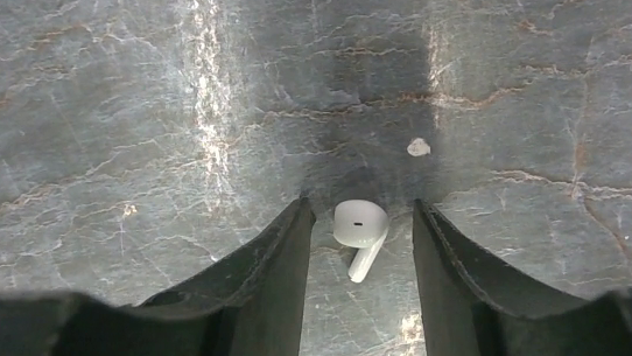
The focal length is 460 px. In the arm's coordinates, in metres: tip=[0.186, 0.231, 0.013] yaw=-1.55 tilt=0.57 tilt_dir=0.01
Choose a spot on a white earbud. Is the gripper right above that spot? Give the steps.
White earbud: at (360, 221)
Where the gripper would land: (361, 210)
Gap right in the image ≈ 0.000 m
Gap up in the image ≈ -0.004 m
Image right, in the arm's axes = (cos(yaw), sin(yaw)) = (cos(-1.55), sin(-1.55)) = (0.021, -1.000)
Image up, in the arm's axes = (-sin(yaw), cos(yaw)) = (1.000, 0.021)
Move = gap right × image right + gap up × image up = 0.000 × (0.021, -1.000) + (-0.004) × (1.000, 0.021) = (-0.004, 0.000) m
Goal = tip + move = (0.186, 0.231) + (-0.004, 0.000) = (0.182, 0.231) m
Distance to move = √((-0.004)² + 0.000²) = 0.004 m
Lined up (within 0.02 m)? 0.004 < 0.02, so yes
